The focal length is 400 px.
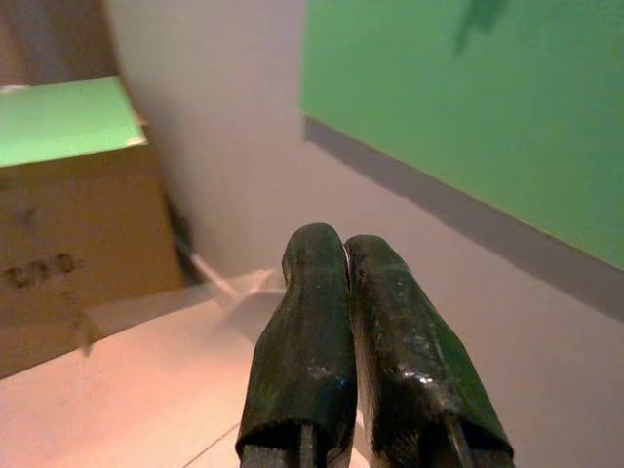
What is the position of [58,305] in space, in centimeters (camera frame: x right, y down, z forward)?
(-53.5, 15.9, 82.7)

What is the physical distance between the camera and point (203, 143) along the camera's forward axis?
0.798 m

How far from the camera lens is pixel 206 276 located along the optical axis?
97.7cm

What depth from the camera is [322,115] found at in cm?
47.2

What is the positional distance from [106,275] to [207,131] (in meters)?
0.379

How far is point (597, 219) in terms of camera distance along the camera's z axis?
0.291 meters

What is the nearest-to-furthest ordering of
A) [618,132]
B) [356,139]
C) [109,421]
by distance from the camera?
[618,132], [356,139], [109,421]

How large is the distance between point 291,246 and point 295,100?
461 millimetres

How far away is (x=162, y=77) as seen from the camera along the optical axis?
816 mm

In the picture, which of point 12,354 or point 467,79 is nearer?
point 467,79

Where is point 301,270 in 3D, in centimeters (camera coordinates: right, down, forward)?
(-0.2, 0.8, 7.5)

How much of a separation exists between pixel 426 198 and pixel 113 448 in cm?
77.0

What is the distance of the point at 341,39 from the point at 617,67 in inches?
9.54

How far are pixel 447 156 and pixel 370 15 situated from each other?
150mm

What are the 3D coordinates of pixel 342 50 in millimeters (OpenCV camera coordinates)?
(32, -186, 407)

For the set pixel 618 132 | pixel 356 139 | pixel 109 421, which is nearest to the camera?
pixel 618 132

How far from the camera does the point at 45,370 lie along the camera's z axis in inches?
34.72

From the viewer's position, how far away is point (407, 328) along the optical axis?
6.1 centimetres

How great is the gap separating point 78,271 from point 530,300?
81.4 cm

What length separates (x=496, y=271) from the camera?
383mm

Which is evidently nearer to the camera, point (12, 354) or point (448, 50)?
point (448, 50)

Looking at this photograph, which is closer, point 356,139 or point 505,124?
point 505,124

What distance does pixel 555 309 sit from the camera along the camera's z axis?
1.160 ft
